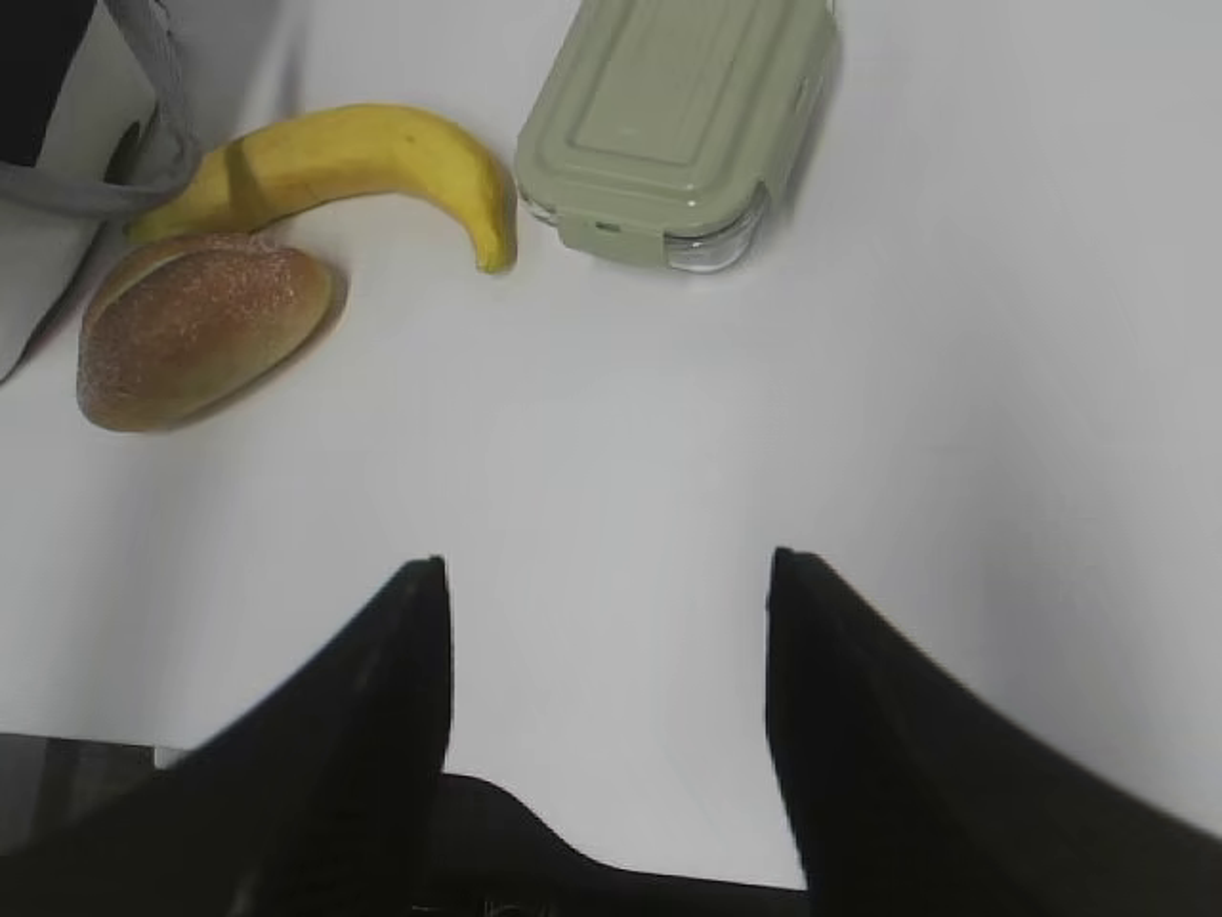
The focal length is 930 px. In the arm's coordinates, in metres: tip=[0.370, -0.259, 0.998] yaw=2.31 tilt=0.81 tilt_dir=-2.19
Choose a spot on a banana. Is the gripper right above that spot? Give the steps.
Banana: pixel (365, 155)
Spot straight below the gripper: (730, 716)
Offset right in the picture: about -0.148 m
Offset up in the picture: about 0.242 m
Picture right, in the arm's axes = (cos(yaw), sin(yaw)) = (cos(2.31), sin(2.31)) = (-0.674, 0.739)
Picture up, in the arm's axes = (-sin(yaw), cos(yaw)) = (-0.739, -0.674)
Move = offset right * picture right + offset up * picture up = -0.148 * (-0.674, 0.739) + 0.242 * (-0.739, -0.674) = (-0.079, -0.272) m
Target = tip + move = (0.370, -0.259) + (-0.079, -0.272) = (0.291, -0.531) m
Length of the move = sqrt((-0.079)^2 + (-0.272)^2) = 0.283 m
Lined up (within 0.02 m)? 0.283 >= 0.02, so no
